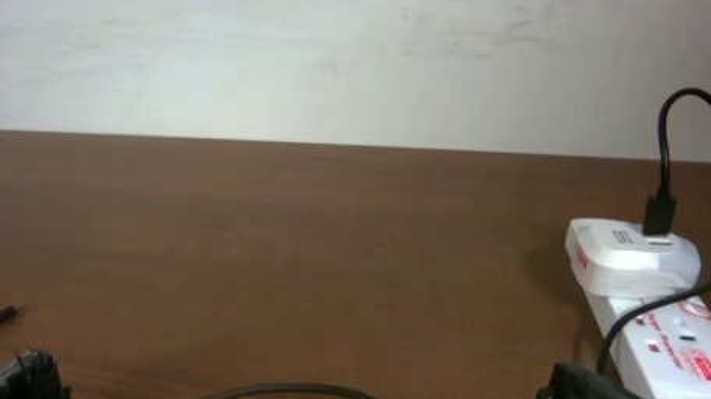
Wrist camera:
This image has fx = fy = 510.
Between the spot at pixel x=248, y=220 and the spot at pixel x=585, y=290, the greater distance from the camera belongs to the spot at pixel x=248, y=220.
Between the spot at pixel x=580, y=343 and the spot at pixel x=677, y=229, the greater distance from the camera belongs to the spot at pixel x=677, y=229.
Between the spot at pixel x=198, y=278 and the spot at pixel x=477, y=206, the greater distance from the camera belongs to the spot at pixel x=477, y=206.
Along the camera's viewing axis, the spot at pixel x=457, y=293 is 388mm out.
